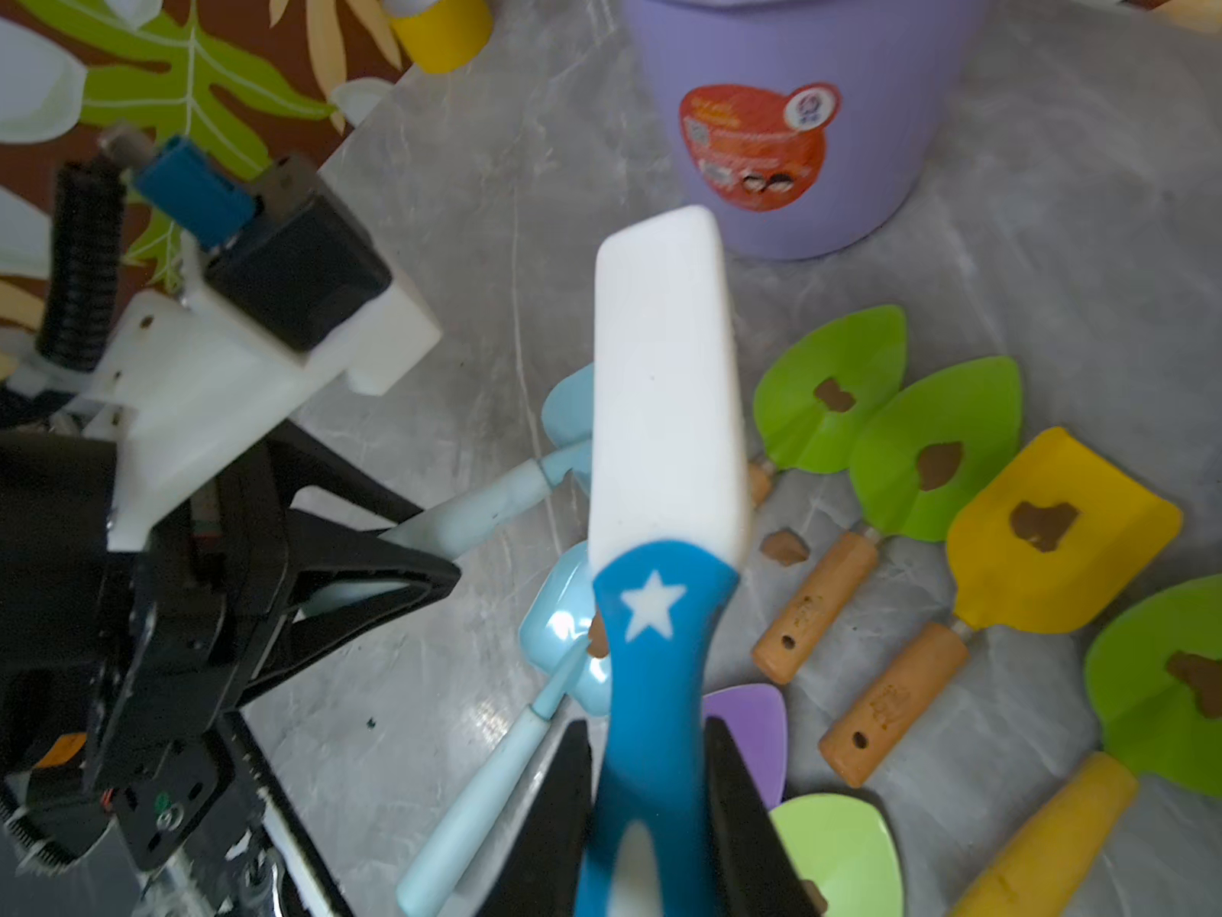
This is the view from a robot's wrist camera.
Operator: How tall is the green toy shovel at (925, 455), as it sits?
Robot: 35 mm.
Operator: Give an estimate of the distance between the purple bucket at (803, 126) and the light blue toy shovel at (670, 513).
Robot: 214 mm.
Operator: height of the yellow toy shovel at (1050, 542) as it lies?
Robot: 34 mm.
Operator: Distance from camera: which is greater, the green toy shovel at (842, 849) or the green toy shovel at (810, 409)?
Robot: The green toy shovel at (810, 409).
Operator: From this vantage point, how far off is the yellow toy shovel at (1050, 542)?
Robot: 251 mm.
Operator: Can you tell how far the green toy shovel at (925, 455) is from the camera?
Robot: 281 mm.
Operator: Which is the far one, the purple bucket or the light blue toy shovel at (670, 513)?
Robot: The purple bucket.
